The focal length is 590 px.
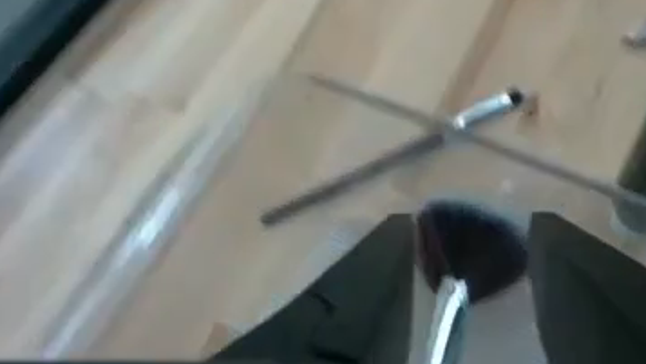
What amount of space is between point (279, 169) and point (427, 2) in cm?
13.5

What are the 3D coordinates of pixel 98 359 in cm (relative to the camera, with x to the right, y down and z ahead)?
(-10.6, 8.5, 31.4)

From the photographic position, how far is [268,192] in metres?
0.316

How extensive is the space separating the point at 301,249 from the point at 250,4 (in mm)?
166

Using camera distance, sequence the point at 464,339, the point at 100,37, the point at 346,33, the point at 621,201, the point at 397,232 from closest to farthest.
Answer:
the point at 397,232, the point at 621,201, the point at 464,339, the point at 346,33, the point at 100,37

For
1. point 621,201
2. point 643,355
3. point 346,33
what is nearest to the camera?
point 643,355

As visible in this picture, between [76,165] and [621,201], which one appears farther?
[76,165]

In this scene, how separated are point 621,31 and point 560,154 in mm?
88

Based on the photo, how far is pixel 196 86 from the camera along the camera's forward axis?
1.169ft

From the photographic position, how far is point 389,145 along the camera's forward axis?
31.1cm

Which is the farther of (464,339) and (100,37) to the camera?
(100,37)

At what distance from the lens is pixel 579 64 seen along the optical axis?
0.994 ft

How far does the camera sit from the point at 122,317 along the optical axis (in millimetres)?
308

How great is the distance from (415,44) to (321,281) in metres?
0.276

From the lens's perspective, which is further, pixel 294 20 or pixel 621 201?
pixel 294 20

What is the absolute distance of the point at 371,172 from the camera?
30.6 cm

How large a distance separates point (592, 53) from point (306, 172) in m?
0.171

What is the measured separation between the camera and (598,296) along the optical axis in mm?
71

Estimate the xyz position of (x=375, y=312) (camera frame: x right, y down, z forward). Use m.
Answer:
(0.006, 0.015, 0.069)

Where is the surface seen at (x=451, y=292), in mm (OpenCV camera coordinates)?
(52, 44, 235)

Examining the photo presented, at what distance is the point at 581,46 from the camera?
30.7cm

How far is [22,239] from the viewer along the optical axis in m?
0.339

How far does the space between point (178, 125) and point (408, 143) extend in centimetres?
13.2
